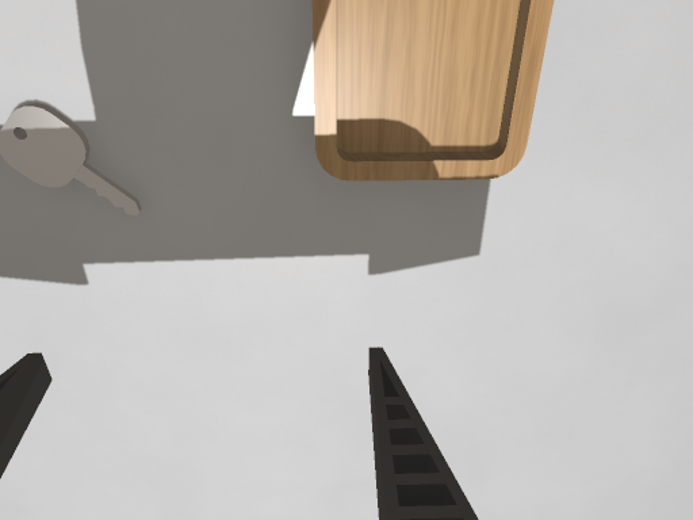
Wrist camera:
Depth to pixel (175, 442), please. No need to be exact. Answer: Roughly 24 cm from the viewpoint.
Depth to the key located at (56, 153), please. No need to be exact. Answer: Roughly 17 cm from the viewpoint.
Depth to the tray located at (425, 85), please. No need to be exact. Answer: Roughly 17 cm from the viewpoint.
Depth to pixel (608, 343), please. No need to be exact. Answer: Roughly 23 cm from the viewpoint.
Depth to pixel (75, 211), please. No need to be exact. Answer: Roughly 18 cm from the viewpoint.
